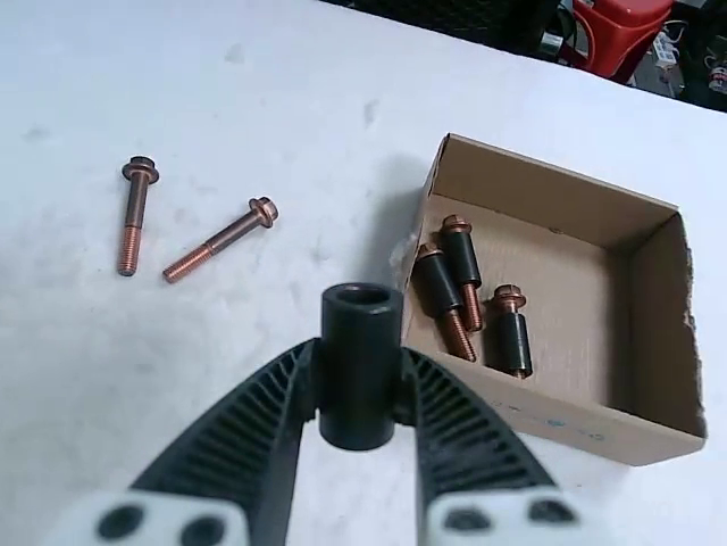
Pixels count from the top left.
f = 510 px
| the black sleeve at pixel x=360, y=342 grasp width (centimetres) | 2.0 |
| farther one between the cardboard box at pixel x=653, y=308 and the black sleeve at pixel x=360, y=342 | cardboard box |
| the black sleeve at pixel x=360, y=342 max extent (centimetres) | 4.3 |
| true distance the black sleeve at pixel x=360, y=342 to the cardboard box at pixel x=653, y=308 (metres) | 0.254 |
